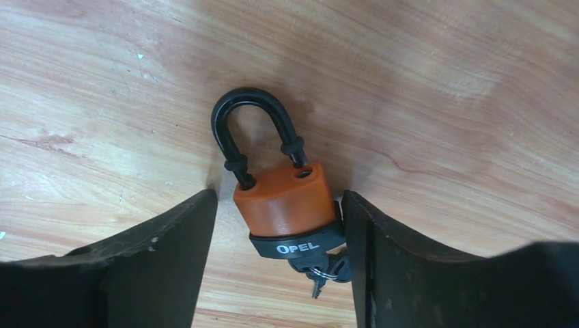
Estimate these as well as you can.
**I want to know how far the orange-and-black padlock is from the camera. I need it in cm. Leave out the unit.**
12.8

**I want to know how far the black shackle is from the camera. I need it in cm. Leave out the unit.**
11.3

**Is the width of the orange-and-black padlock above 2 cm? Reply YES or NO.**
YES

